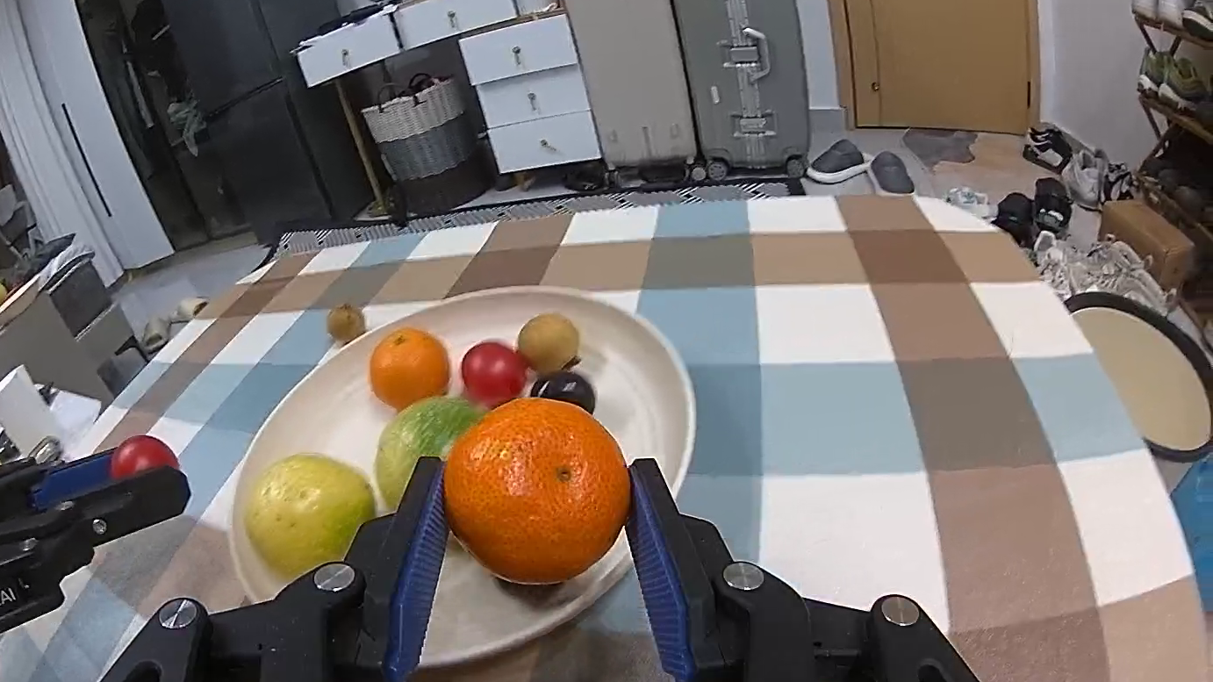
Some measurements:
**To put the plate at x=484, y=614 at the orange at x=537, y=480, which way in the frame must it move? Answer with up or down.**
up

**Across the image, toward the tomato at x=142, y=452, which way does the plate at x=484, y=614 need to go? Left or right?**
left

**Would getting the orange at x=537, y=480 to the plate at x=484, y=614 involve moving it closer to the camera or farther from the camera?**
farther

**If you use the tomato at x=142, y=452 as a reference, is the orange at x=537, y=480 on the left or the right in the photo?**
right

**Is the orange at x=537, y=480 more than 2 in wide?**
no

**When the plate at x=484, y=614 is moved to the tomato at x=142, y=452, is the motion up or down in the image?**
up

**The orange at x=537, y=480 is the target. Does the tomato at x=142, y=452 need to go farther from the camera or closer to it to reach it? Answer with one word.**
closer

